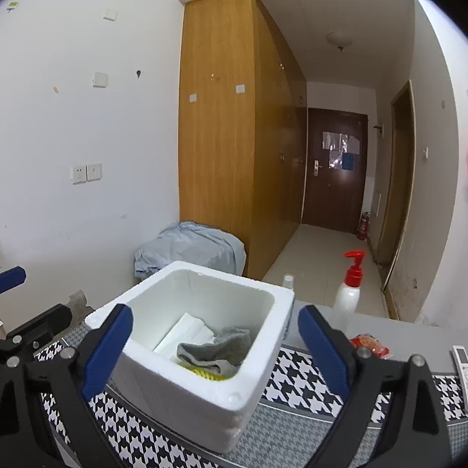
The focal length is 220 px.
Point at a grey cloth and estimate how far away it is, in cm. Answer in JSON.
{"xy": [191, 242], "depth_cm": 141.8}
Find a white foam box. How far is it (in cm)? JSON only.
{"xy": [211, 413], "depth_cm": 13.3}
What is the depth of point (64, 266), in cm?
94.8
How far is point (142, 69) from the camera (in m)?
1.010
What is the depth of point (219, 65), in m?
1.131
